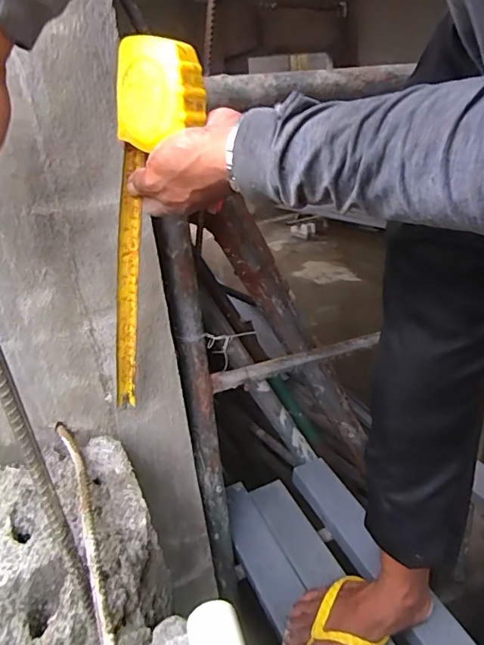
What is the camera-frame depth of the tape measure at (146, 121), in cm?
47.3
